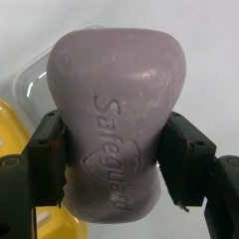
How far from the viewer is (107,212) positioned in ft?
0.30

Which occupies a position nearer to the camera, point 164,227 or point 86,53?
point 86,53

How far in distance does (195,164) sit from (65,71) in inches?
2.14

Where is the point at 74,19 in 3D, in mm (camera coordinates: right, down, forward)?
(-38, -85, 178)

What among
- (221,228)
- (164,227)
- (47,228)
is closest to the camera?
(221,228)

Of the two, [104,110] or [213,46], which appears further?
[213,46]

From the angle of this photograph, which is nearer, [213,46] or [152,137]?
[152,137]

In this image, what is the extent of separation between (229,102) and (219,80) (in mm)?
20

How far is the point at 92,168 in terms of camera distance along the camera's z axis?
86 mm

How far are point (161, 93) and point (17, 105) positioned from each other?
0.14 m

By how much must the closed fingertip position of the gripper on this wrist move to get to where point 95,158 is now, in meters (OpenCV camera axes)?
(-0.005, 0.009, -0.028)

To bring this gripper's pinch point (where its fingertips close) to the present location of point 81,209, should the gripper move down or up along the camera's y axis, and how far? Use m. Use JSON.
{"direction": "down", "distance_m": 0.033}

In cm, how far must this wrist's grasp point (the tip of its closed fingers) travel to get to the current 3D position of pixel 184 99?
9.8

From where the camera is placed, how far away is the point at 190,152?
7.4 cm

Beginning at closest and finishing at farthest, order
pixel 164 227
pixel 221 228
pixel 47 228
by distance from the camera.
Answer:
pixel 221 228, pixel 47 228, pixel 164 227

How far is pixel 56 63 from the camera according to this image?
7.5cm

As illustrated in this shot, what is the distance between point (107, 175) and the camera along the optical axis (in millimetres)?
86

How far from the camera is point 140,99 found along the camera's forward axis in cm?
7.6

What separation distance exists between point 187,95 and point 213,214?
0.423ft

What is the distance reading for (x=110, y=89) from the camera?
0.07 meters

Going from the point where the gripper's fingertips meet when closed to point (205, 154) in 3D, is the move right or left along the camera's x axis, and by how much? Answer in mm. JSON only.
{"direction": "right", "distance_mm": 32}

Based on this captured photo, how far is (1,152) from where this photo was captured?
161 millimetres

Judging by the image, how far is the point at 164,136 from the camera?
0.300 feet

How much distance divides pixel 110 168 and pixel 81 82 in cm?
3.6

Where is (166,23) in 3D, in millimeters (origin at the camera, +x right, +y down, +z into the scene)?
(39, -81, 188)

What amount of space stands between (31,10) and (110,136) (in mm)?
153

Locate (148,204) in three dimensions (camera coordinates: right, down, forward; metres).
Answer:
(0.012, 0.037, 0.095)
